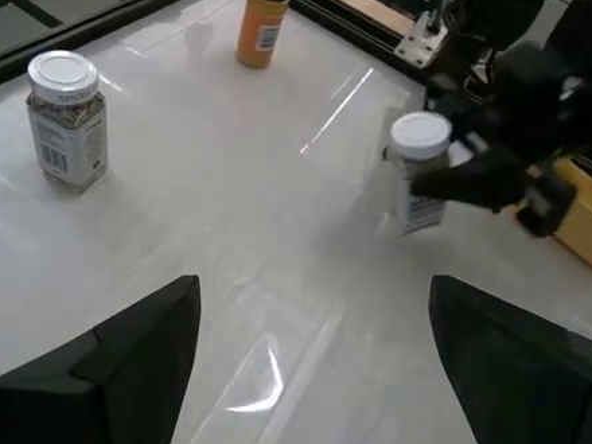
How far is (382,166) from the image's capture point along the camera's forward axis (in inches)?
20.09

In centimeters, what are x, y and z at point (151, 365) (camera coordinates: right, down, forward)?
(-2.5, 2.5, 7.4)

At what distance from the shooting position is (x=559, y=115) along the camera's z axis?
0.342 metres

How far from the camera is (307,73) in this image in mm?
580

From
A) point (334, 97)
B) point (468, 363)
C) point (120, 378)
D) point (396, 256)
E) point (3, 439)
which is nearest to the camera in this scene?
point (3, 439)

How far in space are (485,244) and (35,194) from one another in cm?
44.6

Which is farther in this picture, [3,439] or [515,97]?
[515,97]

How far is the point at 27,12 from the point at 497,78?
2.132 metres

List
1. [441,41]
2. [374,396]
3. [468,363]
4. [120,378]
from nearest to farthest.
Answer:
[120,378] < [468,363] < [374,396] < [441,41]

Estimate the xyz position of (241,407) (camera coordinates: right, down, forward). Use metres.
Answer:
(-0.039, 0.131, 0.307)

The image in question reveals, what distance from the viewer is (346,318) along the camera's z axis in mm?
376

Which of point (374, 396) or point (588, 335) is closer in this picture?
point (374, 396)

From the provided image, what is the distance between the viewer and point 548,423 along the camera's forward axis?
0.069m

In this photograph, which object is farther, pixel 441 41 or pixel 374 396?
pixel 441 41

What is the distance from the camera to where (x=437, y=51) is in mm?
638

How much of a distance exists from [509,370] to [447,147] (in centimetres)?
31.6

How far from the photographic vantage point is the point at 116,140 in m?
0.414

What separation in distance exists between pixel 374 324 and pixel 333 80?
0.348 meters

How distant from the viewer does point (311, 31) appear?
0.649 m

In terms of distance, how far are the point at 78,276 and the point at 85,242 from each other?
3.1cm

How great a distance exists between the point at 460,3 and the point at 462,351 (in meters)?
0.617

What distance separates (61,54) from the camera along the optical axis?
0.305 meters

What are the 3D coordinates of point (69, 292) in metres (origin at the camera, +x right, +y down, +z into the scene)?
(-0.168, 0.052, 0.316)
